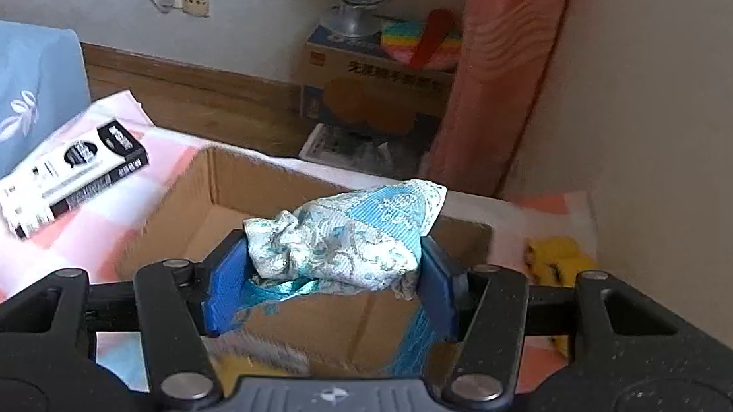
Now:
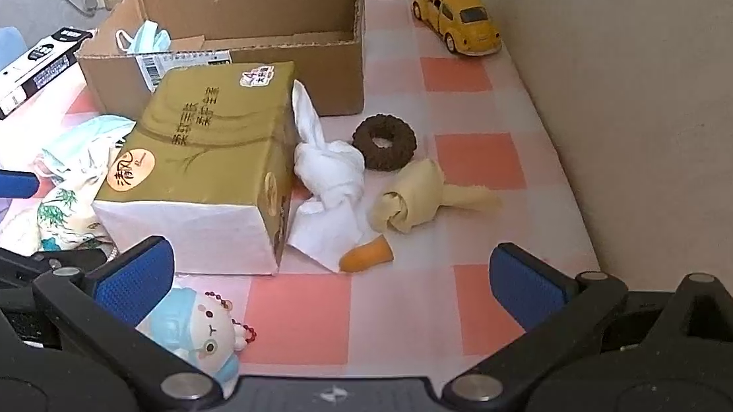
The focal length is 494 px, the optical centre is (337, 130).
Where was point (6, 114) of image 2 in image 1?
[26, 234]
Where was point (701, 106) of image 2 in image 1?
out of view
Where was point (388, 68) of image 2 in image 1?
hidden
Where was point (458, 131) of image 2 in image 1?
out of view
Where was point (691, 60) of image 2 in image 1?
out of view
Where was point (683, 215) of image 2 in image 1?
out of view
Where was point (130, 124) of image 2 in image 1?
hidden
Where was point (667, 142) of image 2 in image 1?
out of view
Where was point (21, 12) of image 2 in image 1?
out of view
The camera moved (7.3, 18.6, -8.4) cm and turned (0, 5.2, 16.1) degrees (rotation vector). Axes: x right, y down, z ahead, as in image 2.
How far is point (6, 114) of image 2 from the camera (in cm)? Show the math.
Match in image 1: (26, 234)
Lens distortion: too large to triangulate
Estimated depth ≈ 42.6 cm
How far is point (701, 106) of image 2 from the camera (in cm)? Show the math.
Match in image 1: out of view, so can't triangulate
Estimated depth ≈ 16.0 cm
